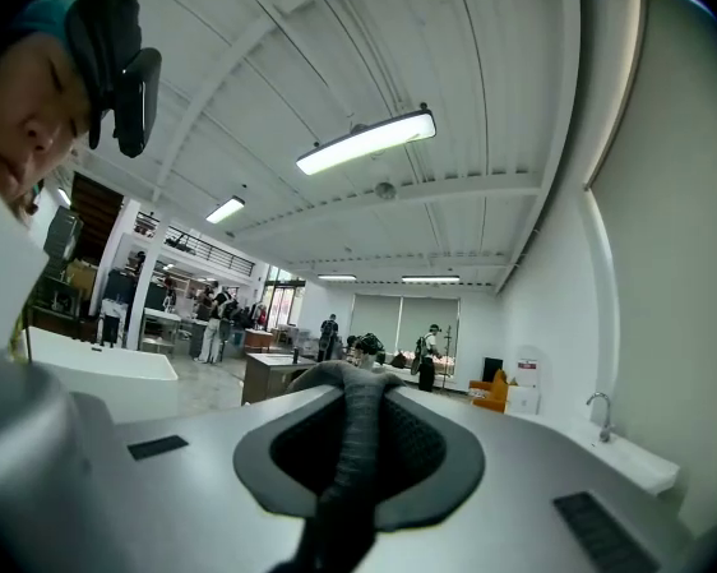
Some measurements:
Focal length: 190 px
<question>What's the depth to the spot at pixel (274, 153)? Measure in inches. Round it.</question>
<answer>About 72 in.</answer>
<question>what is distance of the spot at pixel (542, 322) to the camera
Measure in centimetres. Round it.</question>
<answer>About 169 cm.</answer>
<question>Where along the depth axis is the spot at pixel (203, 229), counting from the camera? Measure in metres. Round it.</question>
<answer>About 3.51 m.</answer>
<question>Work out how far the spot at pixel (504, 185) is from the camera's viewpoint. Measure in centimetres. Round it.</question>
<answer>About 146 cm.</answer>
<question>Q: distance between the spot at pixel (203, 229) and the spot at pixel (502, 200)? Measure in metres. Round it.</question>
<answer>About 5.28 m.</answer>
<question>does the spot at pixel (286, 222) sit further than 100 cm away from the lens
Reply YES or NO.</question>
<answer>YES.</answer>
